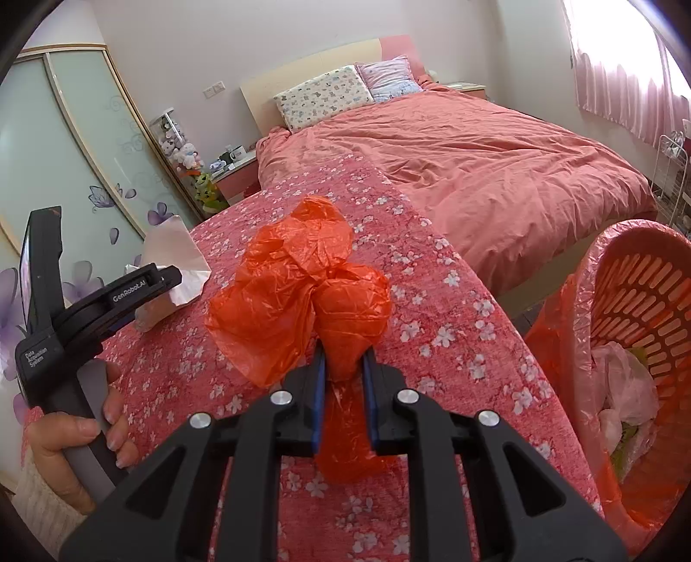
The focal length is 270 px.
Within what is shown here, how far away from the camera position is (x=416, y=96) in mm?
1499

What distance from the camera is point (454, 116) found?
3.549ft

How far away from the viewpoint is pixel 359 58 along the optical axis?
1.544 m

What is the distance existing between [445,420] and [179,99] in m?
2.487

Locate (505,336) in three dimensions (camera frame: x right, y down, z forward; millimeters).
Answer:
(84, 28, 118)

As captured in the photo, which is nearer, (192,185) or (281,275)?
(281,275)

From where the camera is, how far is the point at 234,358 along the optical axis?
0.121 m

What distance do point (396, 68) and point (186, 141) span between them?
177.7cm

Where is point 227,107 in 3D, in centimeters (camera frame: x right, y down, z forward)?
(-94.2, -142.1, 165.9)

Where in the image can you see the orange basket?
[639,294]

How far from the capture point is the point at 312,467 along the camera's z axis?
10.5cm

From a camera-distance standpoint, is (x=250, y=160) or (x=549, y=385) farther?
(x=250, y=160)

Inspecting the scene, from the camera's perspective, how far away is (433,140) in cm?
91.6

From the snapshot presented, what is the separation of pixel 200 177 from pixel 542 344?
2.310 metres

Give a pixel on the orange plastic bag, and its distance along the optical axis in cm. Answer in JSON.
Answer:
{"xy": [302, 281], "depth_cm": 12.2}

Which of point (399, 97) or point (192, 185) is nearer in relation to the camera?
point (399, 97)

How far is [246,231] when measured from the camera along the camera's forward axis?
282 millimetres

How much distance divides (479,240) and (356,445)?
0.499 m

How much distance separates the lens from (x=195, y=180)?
6.025 ft
